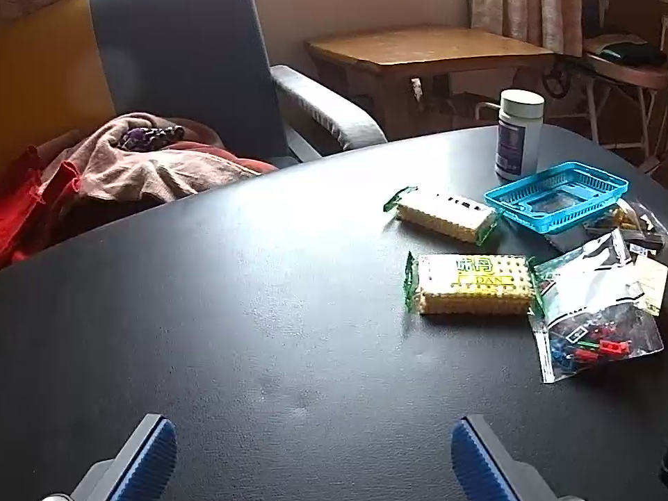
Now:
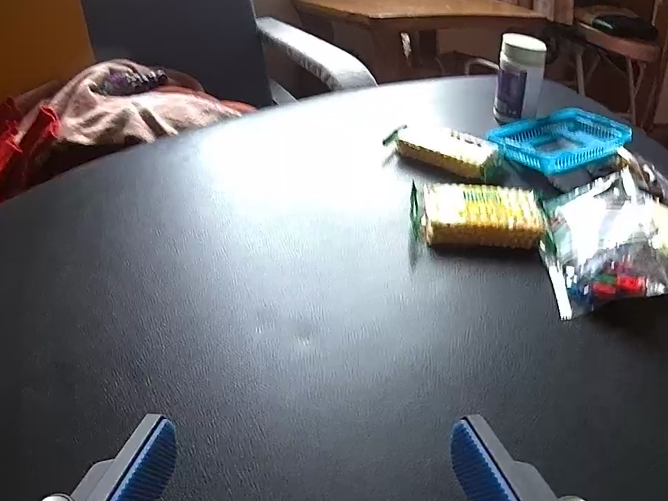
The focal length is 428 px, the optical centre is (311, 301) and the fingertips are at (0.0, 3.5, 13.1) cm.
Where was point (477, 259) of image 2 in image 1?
[467, 326]
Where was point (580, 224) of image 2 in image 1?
[568, 288]
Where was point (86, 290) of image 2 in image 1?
[106, 350]
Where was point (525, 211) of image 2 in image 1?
[515, 278]
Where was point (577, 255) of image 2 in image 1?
[563, 320]
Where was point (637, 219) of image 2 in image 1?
[624, 281]
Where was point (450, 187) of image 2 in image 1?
[443, 257]
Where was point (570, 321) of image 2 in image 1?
[552, 384]
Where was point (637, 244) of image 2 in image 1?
[623, 306]
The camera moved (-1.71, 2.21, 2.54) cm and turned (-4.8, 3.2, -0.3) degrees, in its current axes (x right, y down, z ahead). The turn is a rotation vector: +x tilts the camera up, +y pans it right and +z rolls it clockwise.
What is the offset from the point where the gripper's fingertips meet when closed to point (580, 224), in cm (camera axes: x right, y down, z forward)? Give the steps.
Same point in image 1: (568, 288)
Lens distortion: too large to triangulate
Depth: about 25.9 cm
Right of the camera: about 19.2 cm
Down from the camera: about -5.6 cm
Offset = (right, down, depth) - fingertips = (19.2, -5.6, 25.9) - (0.0, 3.5, 13.1) = (19.2, -9.1, 12.8) cm
If I closed now, would that point be between the fingertips? no
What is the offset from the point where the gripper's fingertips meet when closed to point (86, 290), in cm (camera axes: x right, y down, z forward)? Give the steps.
Same point in image 1: (106, 350)
Lens distortion: too large to triangulate
Depth: about 29.0 cm
Right of the camera: about -16.9 cm
Down from the camera: about -0.8 cm
Offset = (right, down, depth) - fingertips = (-16.9, -0.8, 29.0) - (0.0, 3.5, 13.1) = (-16.9, -4.3, 15.9) cm
If I closed now, would that point be between the fingertips? no
